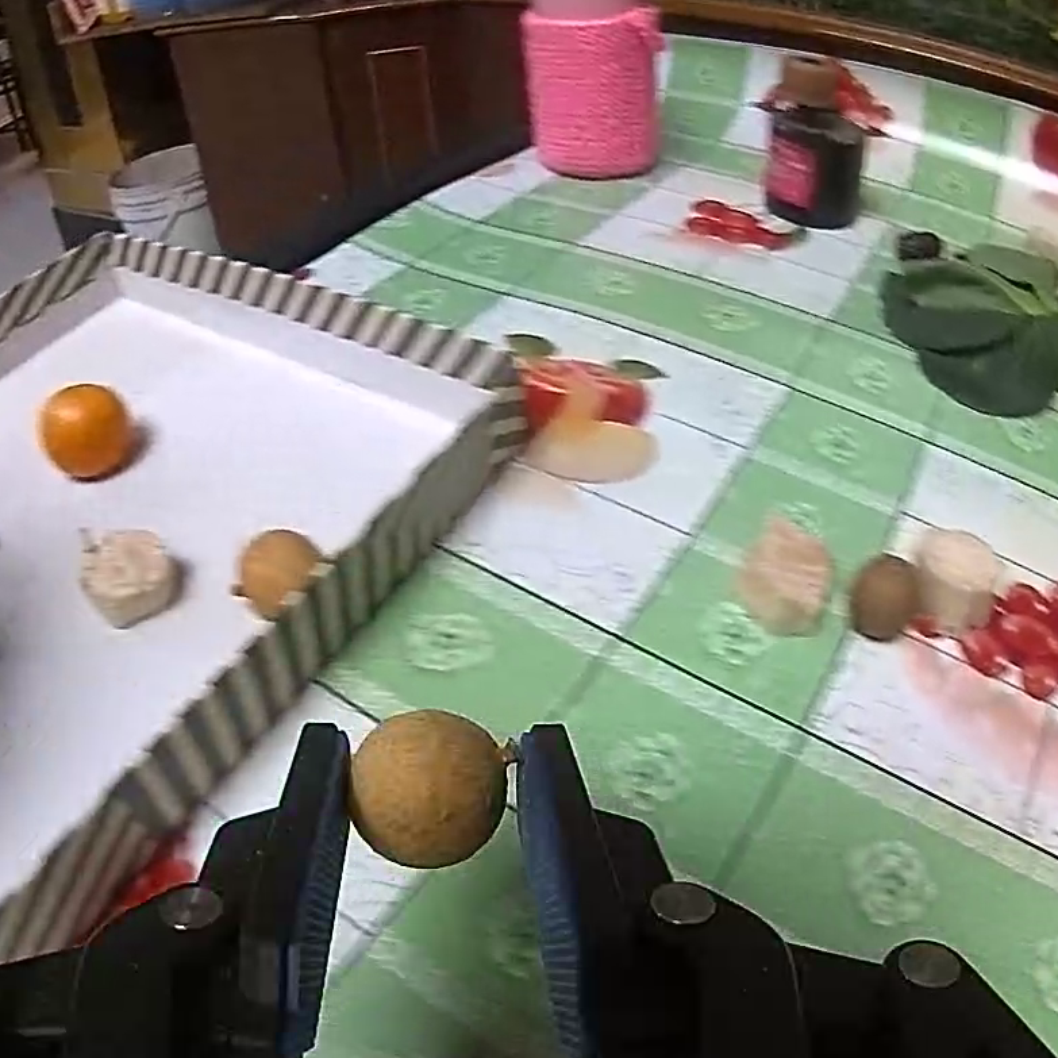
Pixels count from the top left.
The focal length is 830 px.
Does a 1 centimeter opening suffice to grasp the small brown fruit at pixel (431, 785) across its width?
No

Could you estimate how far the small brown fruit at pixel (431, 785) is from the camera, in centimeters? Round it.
Around 11 centimeters.

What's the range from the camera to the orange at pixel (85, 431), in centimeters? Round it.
Somewhere near 27 centimeters.

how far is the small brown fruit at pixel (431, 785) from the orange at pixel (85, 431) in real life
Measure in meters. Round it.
Around 0.22 meters, point to point.

